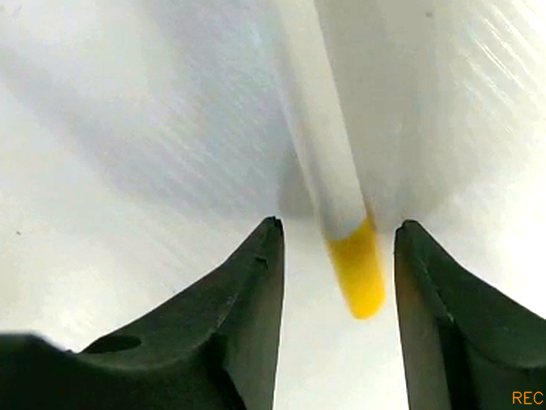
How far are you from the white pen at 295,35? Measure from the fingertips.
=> 5.2 centimeters
